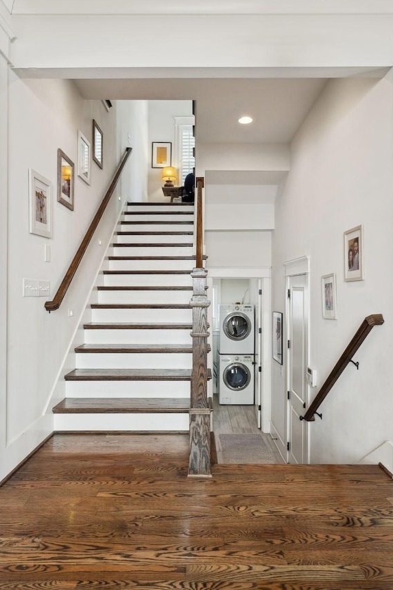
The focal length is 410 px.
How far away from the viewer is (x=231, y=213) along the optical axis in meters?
5.68

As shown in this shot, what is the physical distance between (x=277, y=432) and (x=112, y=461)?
362cm

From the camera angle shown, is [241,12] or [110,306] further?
[110,306]

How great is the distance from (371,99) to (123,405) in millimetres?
2578

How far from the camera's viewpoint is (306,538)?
1.73 meters

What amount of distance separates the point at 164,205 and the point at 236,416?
12.2 ft

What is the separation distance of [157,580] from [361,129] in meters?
2.68

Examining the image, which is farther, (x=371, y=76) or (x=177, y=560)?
(x=371, y=76)

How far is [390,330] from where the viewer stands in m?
2.26

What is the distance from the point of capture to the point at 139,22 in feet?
7.48

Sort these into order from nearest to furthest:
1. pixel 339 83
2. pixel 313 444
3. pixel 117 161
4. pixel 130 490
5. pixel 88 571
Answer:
pixel 88 571 → pixel 130 490 → pixel 339 83 → pixel 313 444 → pixel 117 161

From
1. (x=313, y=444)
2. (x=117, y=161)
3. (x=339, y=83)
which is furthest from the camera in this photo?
(x=117, y=161)

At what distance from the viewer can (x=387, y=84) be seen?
90.2 inches

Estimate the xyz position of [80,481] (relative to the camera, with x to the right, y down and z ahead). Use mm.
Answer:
(-614, 987, 2210)

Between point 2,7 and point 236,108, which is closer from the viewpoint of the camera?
point 2,7

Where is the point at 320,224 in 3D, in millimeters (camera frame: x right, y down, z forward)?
(1056, -602, 3498)

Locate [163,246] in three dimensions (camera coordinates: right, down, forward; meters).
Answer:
(-0.40, -0.59, 4.96)

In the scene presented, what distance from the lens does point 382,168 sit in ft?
7.72

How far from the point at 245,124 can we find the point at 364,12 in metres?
1.94

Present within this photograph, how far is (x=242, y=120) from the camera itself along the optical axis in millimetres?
3999

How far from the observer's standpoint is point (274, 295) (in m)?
5.74

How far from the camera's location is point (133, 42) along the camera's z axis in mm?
2285

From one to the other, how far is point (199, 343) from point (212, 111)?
2391 mm
